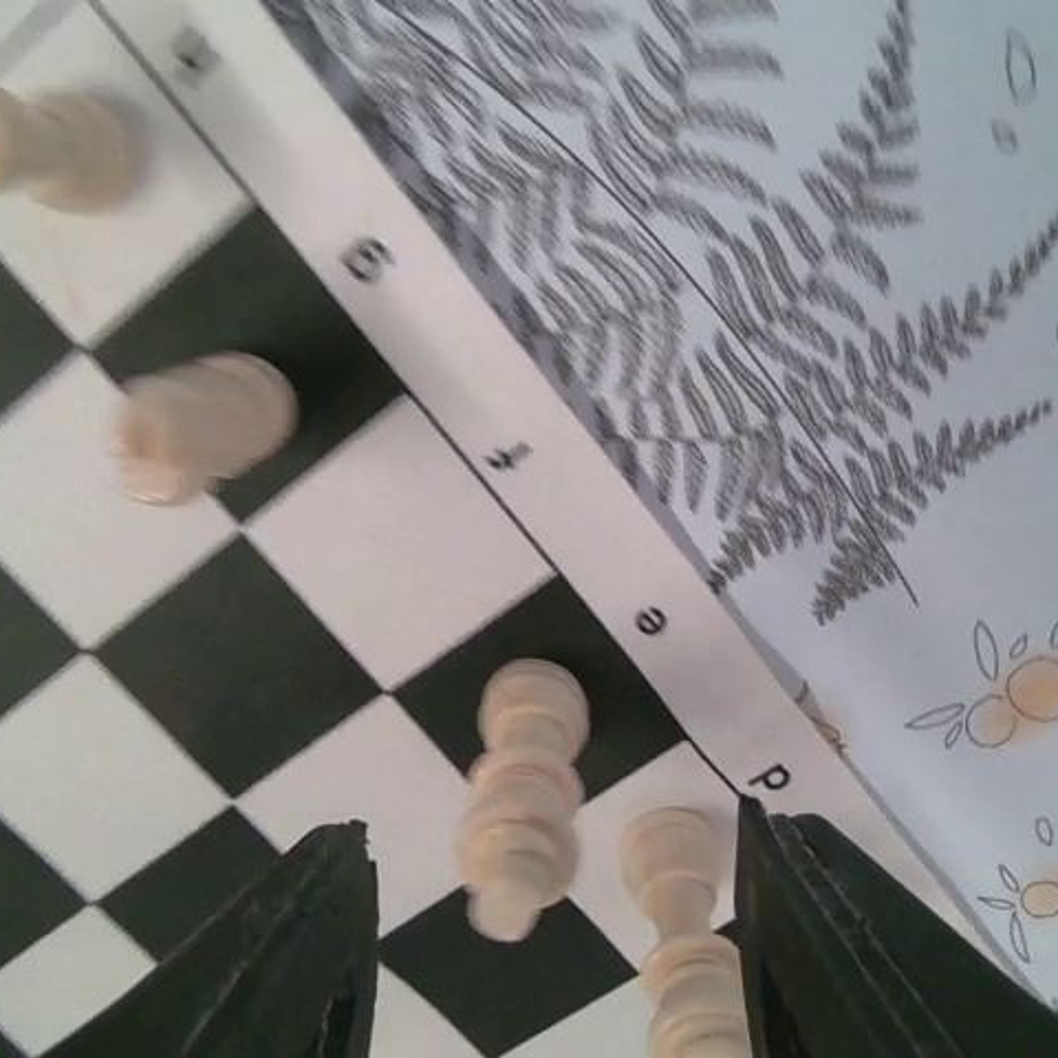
How far is it from the pale cream pawn near [514, 847] over to the board near [9, 695]? Answer: 0.104 meters
How wide must the gripper open to fit around the pale cream pawn near [514, 847]? Answer: 0.014 meters
